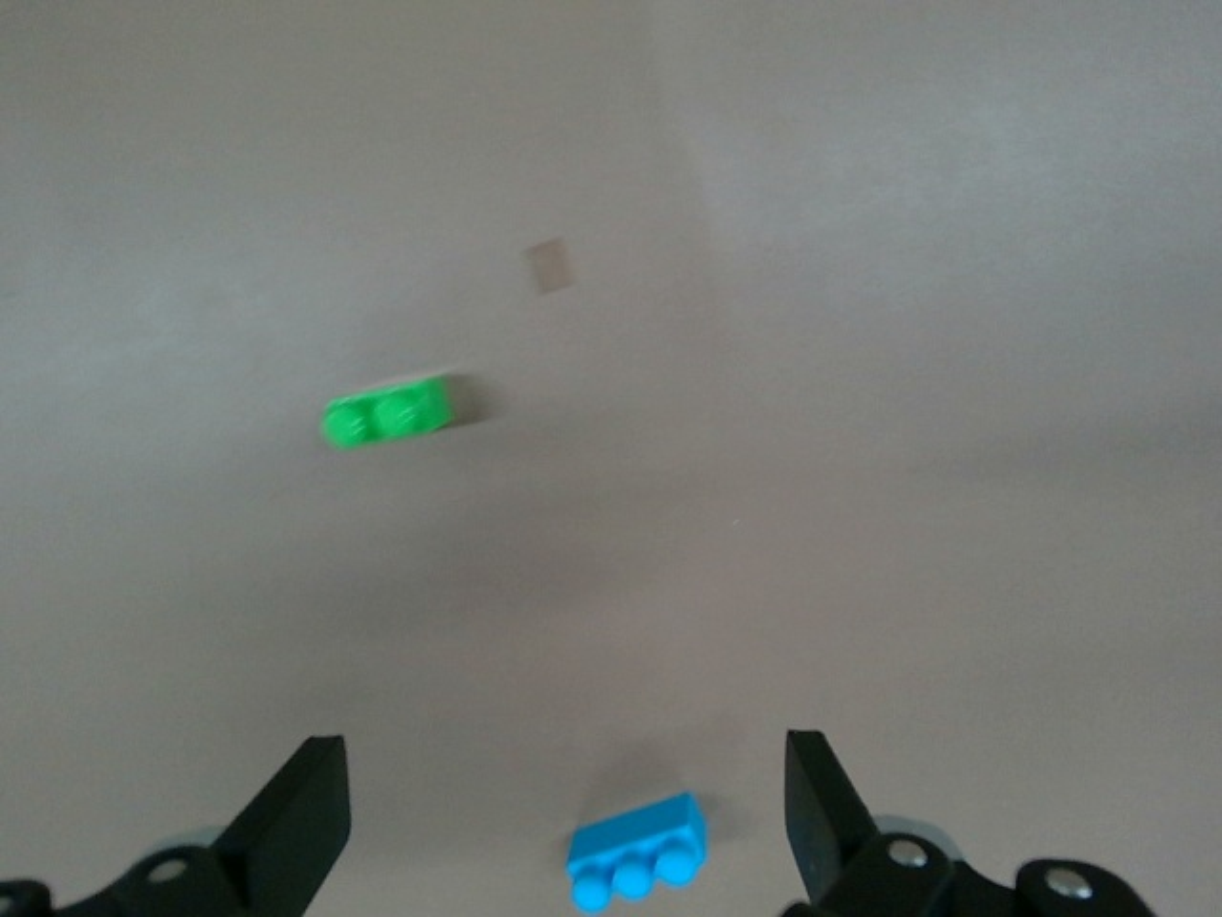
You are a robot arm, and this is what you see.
The green brick @ (405,409) — how wide is it in reality (cm)? Digits only.
Answer: 3.3
Give me the range from the camera to the green brick @ (405,409). (in cm) Digits only.
Answer: 44.5
Sanity check: how long is the green brick @ (405,409) really (cm)? Digits only.
Answer: 7.9
Distance between the blue brick @ (634,849) and the green brick @ (405,409) please
(in cm) Digits only.
Answer: 33.5
